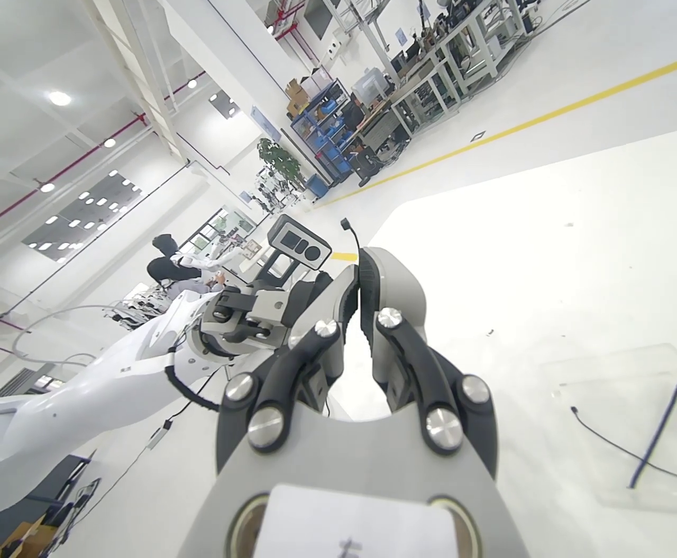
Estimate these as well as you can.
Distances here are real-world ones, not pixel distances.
distance pixel <428, 67> to pixel <460, 31>: 0.54 m
pixel <460, 31> z-depth: 3.27 m
pixel <428, 67> depth (from camera): 3.52 m
pixel <472, 72> camera distance: 3.44 m
